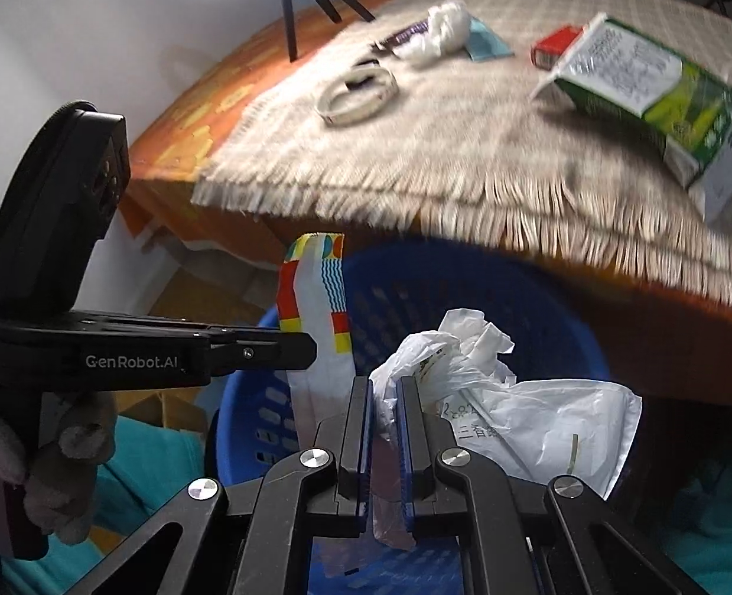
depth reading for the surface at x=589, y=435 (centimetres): 11.5
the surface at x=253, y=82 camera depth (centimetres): 45.4
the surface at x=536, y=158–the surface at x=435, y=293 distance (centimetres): 13.2
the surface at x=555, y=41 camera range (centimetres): 20.5
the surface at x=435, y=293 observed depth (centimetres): 27.9
